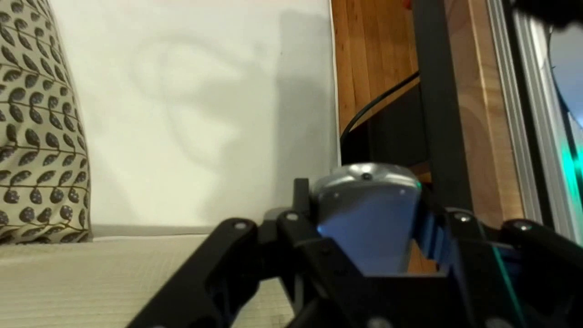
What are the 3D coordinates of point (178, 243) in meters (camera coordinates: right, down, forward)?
(-0.138, 0.093, 0.399)

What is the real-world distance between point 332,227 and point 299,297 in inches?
1.80

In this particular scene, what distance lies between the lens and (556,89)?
0.949ft

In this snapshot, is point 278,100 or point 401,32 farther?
point 401,32

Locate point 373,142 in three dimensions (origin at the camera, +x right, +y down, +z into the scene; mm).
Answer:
(129, -38, 545)

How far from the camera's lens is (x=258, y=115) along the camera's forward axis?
50.4cm

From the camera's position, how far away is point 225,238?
110 mm

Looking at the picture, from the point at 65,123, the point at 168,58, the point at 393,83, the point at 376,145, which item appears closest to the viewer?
the point at 65,123

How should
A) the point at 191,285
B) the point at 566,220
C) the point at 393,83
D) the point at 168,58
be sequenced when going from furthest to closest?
the point at 393,83 → the point at 168,58 → the point at 566,220 → the point at 191,285

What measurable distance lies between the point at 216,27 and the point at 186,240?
32.0cm

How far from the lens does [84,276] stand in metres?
0.29

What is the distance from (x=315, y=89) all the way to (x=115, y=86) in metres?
0.29

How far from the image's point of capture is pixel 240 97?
1.641 ft

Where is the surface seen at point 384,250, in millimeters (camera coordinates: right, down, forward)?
(41, 38, 151)

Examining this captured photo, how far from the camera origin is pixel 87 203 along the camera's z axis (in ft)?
1.37

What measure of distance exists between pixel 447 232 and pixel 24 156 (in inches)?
15.83

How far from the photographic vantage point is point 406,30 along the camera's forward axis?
4.497 feet

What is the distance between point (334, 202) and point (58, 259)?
30.8 cm

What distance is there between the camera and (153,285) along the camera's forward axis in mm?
294

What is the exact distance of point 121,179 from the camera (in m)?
0.44

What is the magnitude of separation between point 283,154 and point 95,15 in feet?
1.06

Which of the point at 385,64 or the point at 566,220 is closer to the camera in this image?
the point at 566,220

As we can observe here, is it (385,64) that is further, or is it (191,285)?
(385,64)
